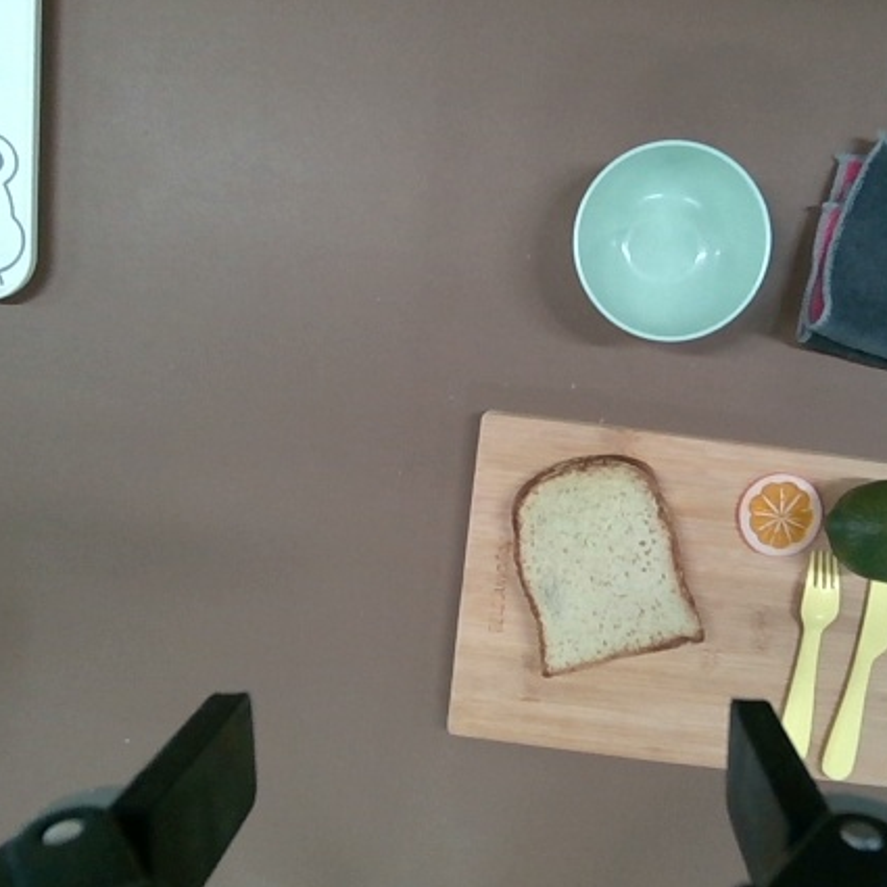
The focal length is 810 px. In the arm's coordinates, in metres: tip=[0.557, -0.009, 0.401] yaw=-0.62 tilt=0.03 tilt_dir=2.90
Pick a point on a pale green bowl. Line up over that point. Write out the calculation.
Pale green bowl: at (675, 218)
Where the gripper would land: (548, 438)
Offset right in the picture: about 0.086 m
Offset up in the picture: about 0.146 m
Picture right, in the arm's axes = (cos(yaw), sin(yaw)) = (cos(-0.62), sin(-0.62)) = (0.814, -0.581)
Picture up, in the arm's axes = (-sin(yaw), cos(yaw)) = (0.581, 0.814)
Move = offset right * picture right + offset up * picture up = 0.086 * (0.814, -0.581) + 0.146 * (0.581, 0.814) = (0.155, 0.069) m
Target = tip + move = (0.557, -0.009) + (0.155, 0.069) = (0.712, 0.060) m
Length of the move = sqrt(0.155^2 + 0.069^2) = 0.170 m
Lined up to begin with (within 0.02 m)? 0.170 >= 0.02, so no
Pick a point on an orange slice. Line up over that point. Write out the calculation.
Orange slice: at (781, 506)
Where the gripper would land: (548, 438)
Offset right in the picture: about 0.160 m
Offset up in the picture: about -0.048 m
Picture right, in the arm's axes = (cos(yaw), sin(yaw)) = (cos(-0.62), sin(-0.62)) = (0.814, -0.581)
Picture up, in the arm's axes = (-sin(yaw), cos(yaw)) = (0.581, 0.814)
Move = offset right * picture right + offset up * picture up = 0.160 * (0.814, -0.581) + (-0.048) * (0.581, 0.814) = (0.102, -0.132) m
Target = tip + move = (0.557, -0.009) + (0.102, -0.132) = (0.659, -0.141) m
Length of the move = sqrt(0.102^2 + (-0.132)^2) = 0.167 m
Lined up to begin with (within 0.02 m)? 0.167 >= 0.02, so no
